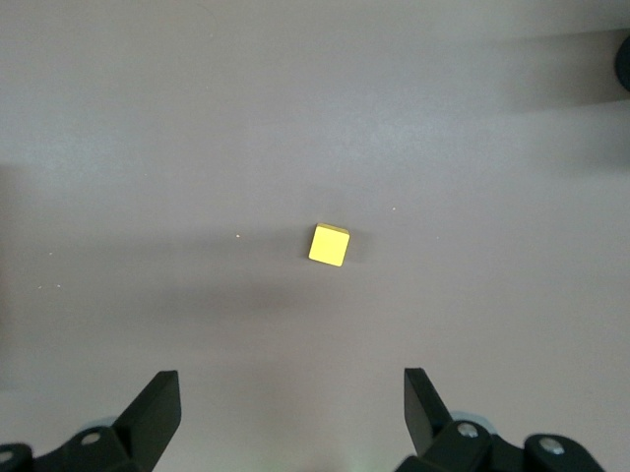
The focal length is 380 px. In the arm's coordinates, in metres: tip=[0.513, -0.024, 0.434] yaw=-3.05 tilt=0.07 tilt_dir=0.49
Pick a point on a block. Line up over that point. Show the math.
Block: at (329, 246)
Where the gripper would land: (323, 239)
Offset right in the image: about 0.007 m
Offset up in the image: about -0.010 m
Image right, in the arm's axes = (cos(yaw), sin(yaw)) = (cos(-3.05), sin(-3.05)) = (-0.996, -0.091)
Image up, in the arm's axes = (-sin(yaw), cos(yaw)) = (0.091, -0.996)
Move = offset right * image right + offset up * image up = 0.007 * (-0.996, -0.091) + (-0.010) * (0.091, -0.996) = (-0.008, 0.009) m
Goal = tip + move = (0.513, -0.024) + (-0.008, 0.009) = (0.505, -0.015) m
Length of the move = sqrt((-0.008)^2 + 0.009^2) = 0.012 m
Lined up to begin with (within 0.02 m)? 0.012 < 0.02, so yes
